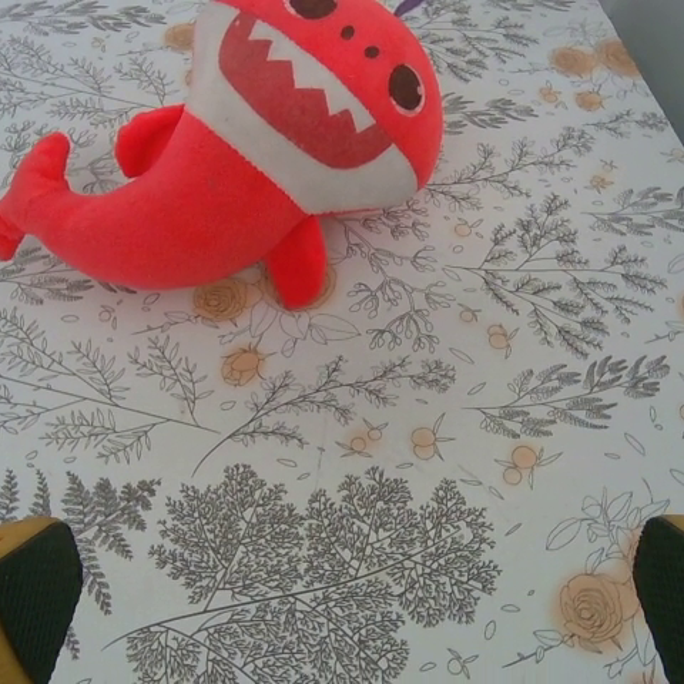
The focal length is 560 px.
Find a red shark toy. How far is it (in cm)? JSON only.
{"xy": [311, 114], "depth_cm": 23.9}
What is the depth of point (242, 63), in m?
0.239
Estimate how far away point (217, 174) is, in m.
0.238
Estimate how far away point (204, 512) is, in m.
0.240
